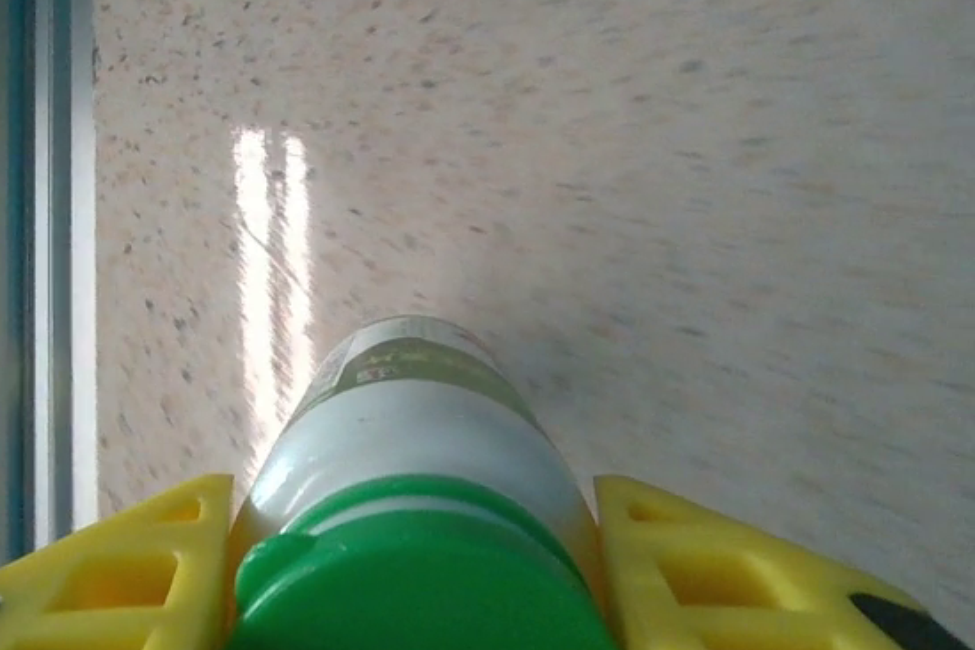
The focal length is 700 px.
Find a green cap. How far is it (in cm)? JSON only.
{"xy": [393, 595], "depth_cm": 6.6}
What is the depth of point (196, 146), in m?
0.22
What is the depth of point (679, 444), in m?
0.19
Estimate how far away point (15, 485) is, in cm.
24.1
